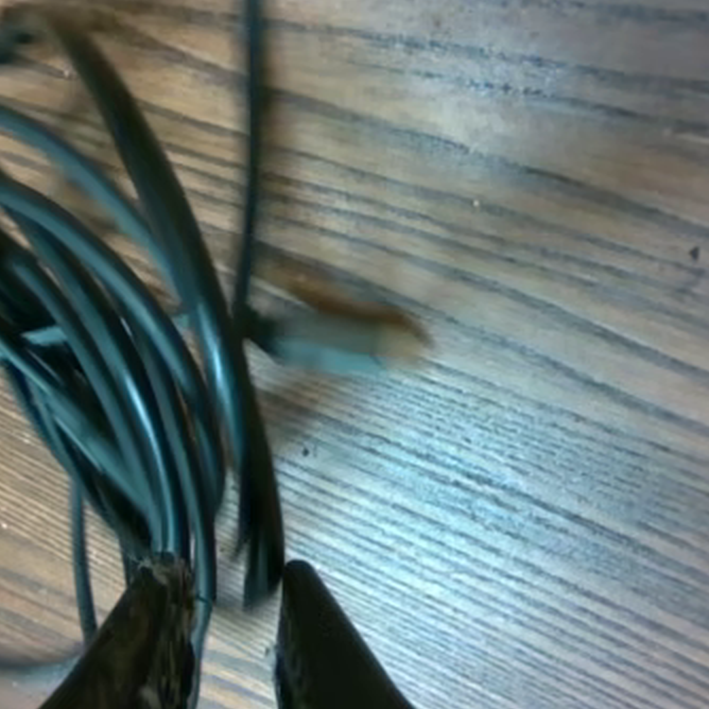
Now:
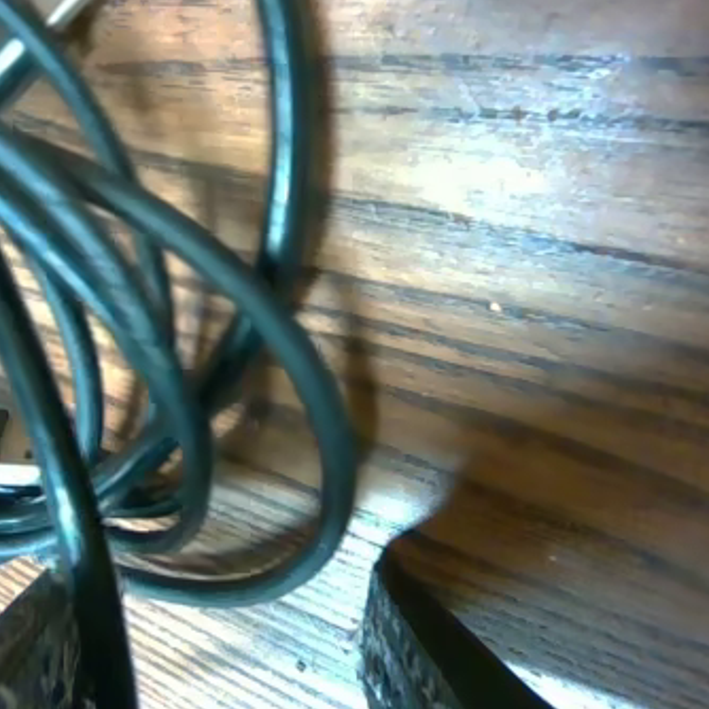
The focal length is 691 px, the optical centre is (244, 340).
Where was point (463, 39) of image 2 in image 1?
[481, 38]
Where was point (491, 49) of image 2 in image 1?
[496, 47]
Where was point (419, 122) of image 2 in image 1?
[446, 84]
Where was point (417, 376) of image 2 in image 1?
[420, 246]
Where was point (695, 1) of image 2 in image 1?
[609, 38]
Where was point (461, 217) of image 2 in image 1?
[464, 146]
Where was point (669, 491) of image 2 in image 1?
[561, 319]
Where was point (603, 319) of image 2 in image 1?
[538, 214]
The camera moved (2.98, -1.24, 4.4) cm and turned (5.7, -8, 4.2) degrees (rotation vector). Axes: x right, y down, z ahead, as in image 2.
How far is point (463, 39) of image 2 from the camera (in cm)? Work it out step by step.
In image 1: (481, 38)
Lens distortion: small
Without the rotation = (481, 38) rotated by (-5.7, 8, -4.2) degrees = (562, 82)
Parallax in x = 562 - 463 = 99 px
Pixels from centre = 562 - 244 = 318 px
Depth = (focal length × move right - pixels from centre × move ahead) / parallax = (691 × 2.98 - 318 × 4.4) / 99 = (2059.18 - 1399.2) / 99 = 659.98 / 99 = 6.7 cm
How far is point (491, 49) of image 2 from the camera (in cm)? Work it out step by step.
In image 1: (496, 47)
Lens distortion: small
Without the rotation = (496, 47) rotated by (-5.7, 8, -4.2) degrees = (579, 89)
Parallax in x = 579 - 491 = 88 px
Pixels from centre = 579 - 244 = 335 px
Depth = (focal length × move right - pixels from centre × move ahead) / parallax = (691 × 2.98 - 335 × 4.4) / 88 = (2059.18 - 1474) / 88 = 585.18 / 88 = 6.6 cm
